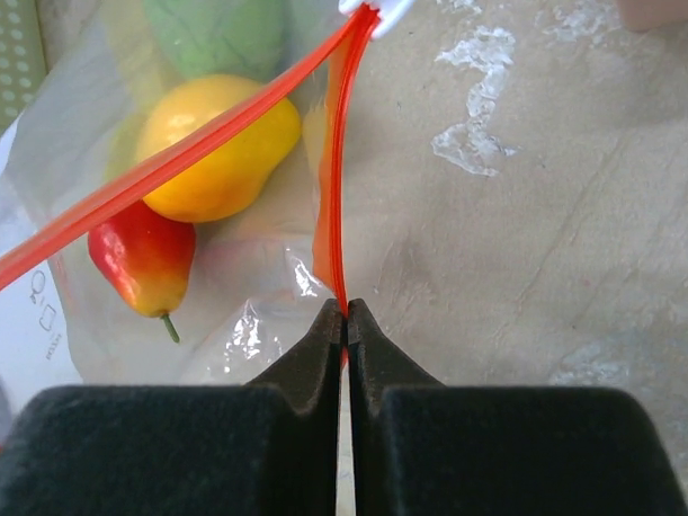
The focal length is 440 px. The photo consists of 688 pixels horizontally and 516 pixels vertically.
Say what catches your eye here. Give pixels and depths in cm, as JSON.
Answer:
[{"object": "red-yellow pear", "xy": [143, 255], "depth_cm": 24.8}, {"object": "yellow fruit", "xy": [231, 171], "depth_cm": 21.8}]

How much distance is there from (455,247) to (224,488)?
7.20 inches

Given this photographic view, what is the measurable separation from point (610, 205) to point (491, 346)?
0.252 feet

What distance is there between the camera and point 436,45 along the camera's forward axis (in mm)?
194

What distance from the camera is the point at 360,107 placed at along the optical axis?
22.2 centimetres

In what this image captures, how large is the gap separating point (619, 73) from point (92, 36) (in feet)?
1.30

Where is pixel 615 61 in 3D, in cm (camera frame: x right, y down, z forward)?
(9.6, -7.0, 15.4)

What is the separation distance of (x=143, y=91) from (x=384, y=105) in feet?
0.70

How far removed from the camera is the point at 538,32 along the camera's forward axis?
16.8 centimetres

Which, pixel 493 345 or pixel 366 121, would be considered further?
pixel 366 121

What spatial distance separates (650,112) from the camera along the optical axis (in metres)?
0.15

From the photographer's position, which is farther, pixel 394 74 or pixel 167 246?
pixel 167 246

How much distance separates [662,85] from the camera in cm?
14.7

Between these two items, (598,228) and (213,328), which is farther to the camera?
(213,328)

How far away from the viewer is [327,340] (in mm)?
104

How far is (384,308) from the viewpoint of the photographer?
23.1 centimetres

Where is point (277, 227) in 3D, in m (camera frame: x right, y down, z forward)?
(-0.040, -0.019, 0.268)

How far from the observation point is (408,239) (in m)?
0.22
